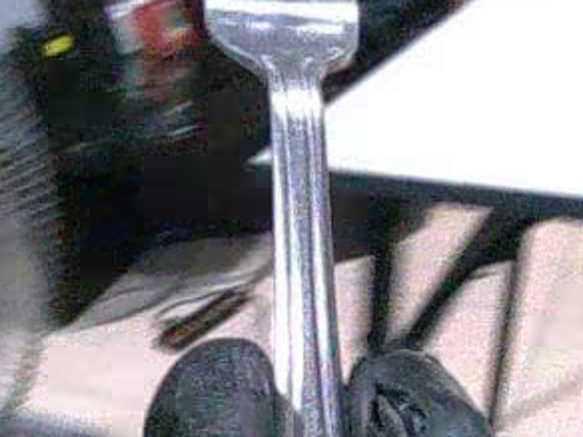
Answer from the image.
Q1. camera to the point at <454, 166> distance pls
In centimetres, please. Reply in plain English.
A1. Roughly 54.2 centimetres from the viewpoint.

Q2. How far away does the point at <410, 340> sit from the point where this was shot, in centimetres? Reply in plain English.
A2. 72.7 centimetres, roughly.

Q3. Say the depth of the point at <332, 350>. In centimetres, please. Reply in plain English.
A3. It's roughly 9.9 centimetres from the lens.

